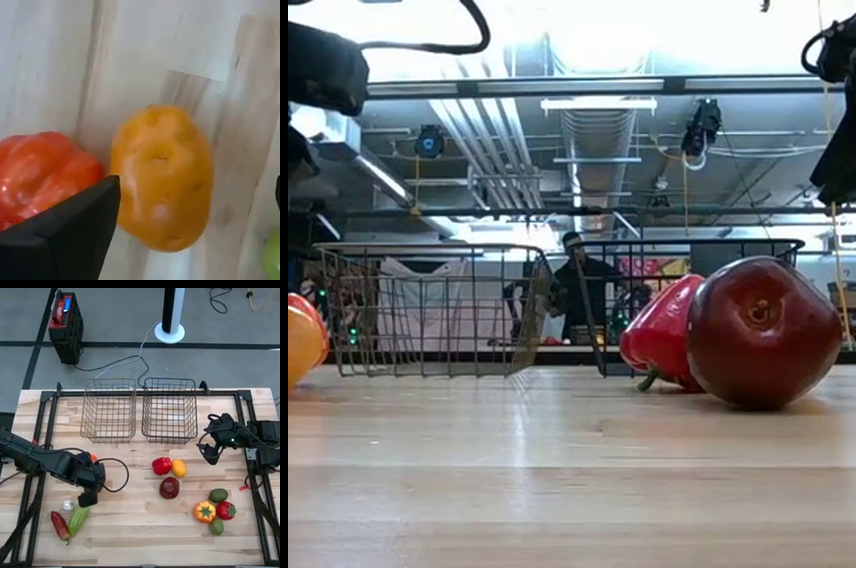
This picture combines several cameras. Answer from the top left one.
Query: Where does the yellow-orange fruit at (163,178) sit laterally compared with the fingertips?
Result: left by 1.7 cm
Query: Estimate the left/right move needed to align the gripper with the red tomato at (26,182).
Result: left by 8.9 cm
Query: How far forward along the tool axis does the yellow-orange fruit at (163,178) sit relative to the gripper's fingertips?
Result: 2.4 cm
Query: How far from the camera would you say the red tomato at (26,182) is?
Result: 13.2 cm
